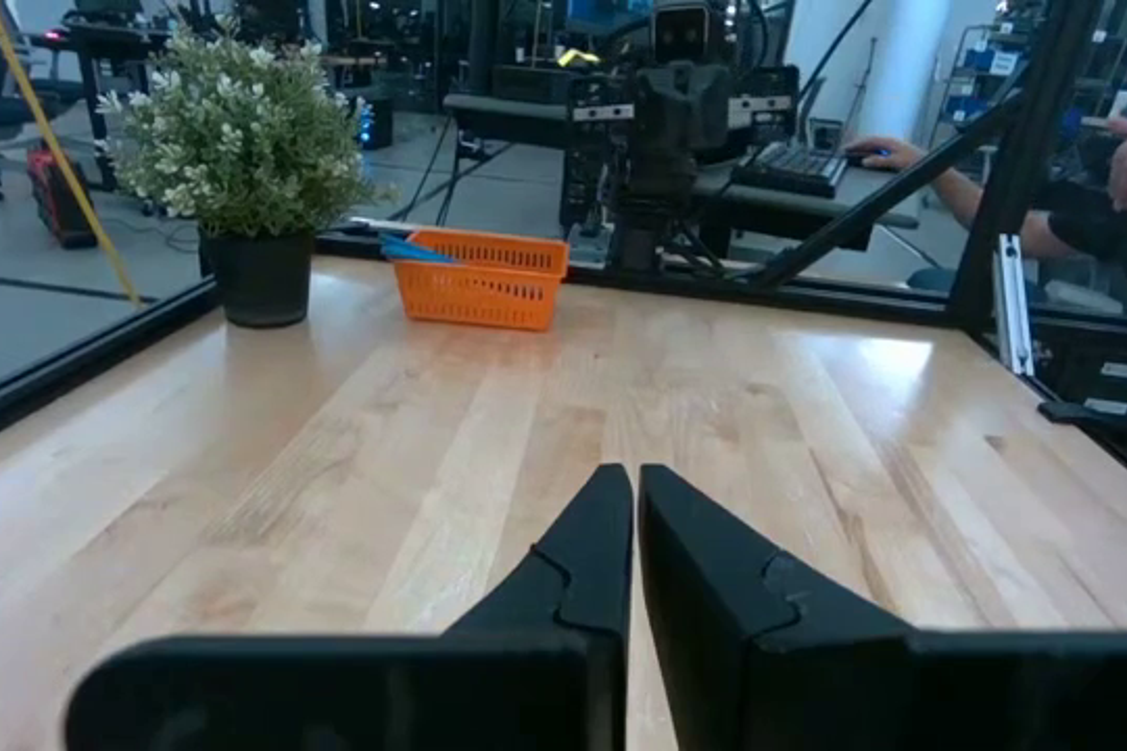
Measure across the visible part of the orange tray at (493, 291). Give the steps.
Physical size ≈ 14.2 cm
Edges: (394, 270), (558, 286)
Size in the image = √((558 − 394)² + (286 − 270)²) = 165 px
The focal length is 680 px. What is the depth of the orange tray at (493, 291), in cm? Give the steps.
Depth = focal length × physical size / size in the image = 680 × 14.2 / 165 = 58.5 cm
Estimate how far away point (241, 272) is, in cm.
52.5
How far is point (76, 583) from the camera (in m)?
0.29
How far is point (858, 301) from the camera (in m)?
0.73
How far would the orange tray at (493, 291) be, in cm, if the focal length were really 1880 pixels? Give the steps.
Depth = focal length × physical size / size in the image = 1880 × 14.2 / 165 = 161.8 cm
